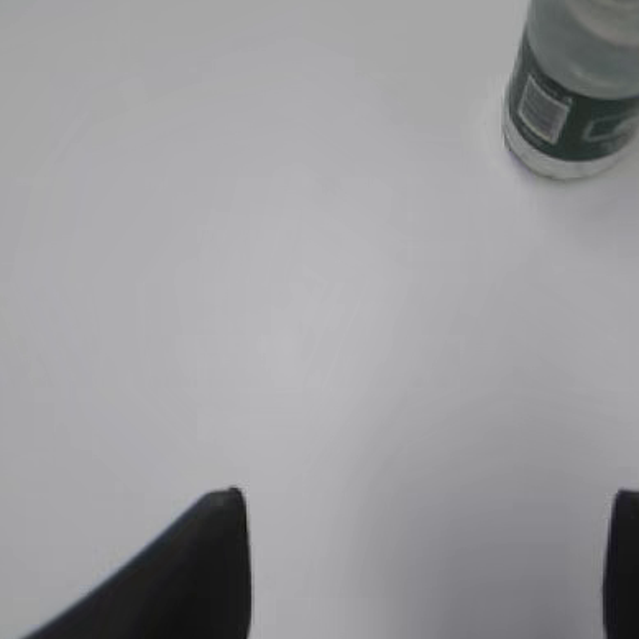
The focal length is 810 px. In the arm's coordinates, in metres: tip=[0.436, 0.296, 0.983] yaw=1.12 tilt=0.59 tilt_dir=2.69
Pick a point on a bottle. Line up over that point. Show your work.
Bottle: at (610, 32)
Where the gripper would land: (414, 536)
Error right in the picture ≈ 0.059 m
Error up in the picture ≈ 0.156 m
Picture right, in the arm's axes = (cos(yaw), sin(yaw)) = (cos(1.12), sin(1.12)) = (0.436, 0.900)
Picture up, in the arm's axes = (-sin(yaw), cos(yaw)) = (-0.900, 0.436)
Move = error right × picture right + error up × picture up = 0.059 × (0.436, 0.900) + 0.156 × (-0.900, 0.436) = (-0.115, 0.121) m
New position = tip + move = (0.436, 0.296) + (-0.115, 0.121) = (0.321, 0.417) m
Distance to move = √((-0.115)² + 0.121²) = 0.167 m
Already lined up (within 0.02 m)? 0.167 ≥ 0.02, so no
